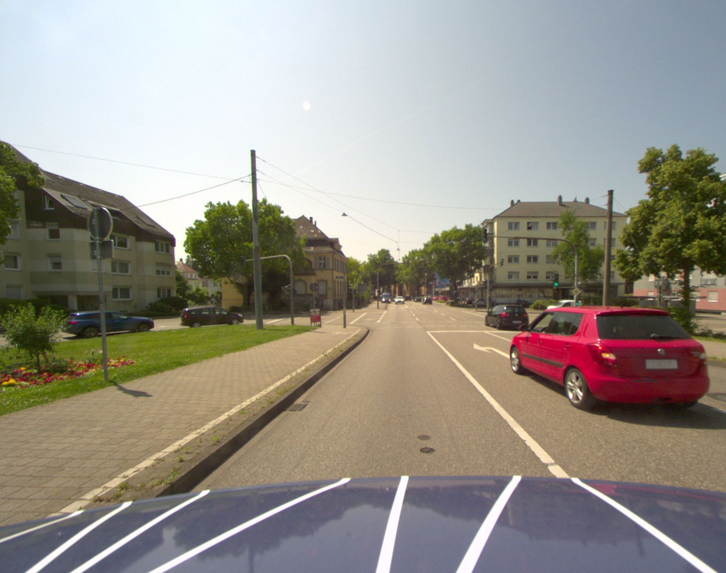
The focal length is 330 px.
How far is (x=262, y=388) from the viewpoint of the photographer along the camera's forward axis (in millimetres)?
6616

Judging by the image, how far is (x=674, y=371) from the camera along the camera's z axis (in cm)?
296

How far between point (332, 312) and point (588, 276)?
36726 mm

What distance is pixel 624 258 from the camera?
2021 cm

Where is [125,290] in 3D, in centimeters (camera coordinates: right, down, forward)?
(-2488, 63, 3923)

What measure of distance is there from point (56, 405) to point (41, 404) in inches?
11.5

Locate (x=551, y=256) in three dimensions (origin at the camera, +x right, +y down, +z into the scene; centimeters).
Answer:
(3280, -523, 5391)

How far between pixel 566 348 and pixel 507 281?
5492 cm

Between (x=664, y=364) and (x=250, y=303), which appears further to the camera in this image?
(x=250, y=303)

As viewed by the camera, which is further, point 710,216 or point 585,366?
point 710,216

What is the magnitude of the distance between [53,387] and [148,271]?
38288 mm

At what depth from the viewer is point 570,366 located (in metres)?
4.29

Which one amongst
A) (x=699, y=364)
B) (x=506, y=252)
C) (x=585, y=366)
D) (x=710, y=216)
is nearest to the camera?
(x=699, y=364)

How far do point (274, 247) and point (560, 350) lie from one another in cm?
4062

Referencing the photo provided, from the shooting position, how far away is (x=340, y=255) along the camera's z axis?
185 feet

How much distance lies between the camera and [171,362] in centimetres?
990

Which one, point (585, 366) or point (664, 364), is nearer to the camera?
point (664, 364)

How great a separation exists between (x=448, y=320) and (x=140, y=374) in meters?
23.1

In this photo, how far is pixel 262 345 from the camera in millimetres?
12813

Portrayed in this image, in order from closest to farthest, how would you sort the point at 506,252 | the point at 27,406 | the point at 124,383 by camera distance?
the point at 27,406, the point at 124,383, the point at 506,252

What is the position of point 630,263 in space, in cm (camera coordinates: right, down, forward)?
(1772, -159, 1988)

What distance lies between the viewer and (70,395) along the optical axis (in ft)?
20.5

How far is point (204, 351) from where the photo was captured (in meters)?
12.8
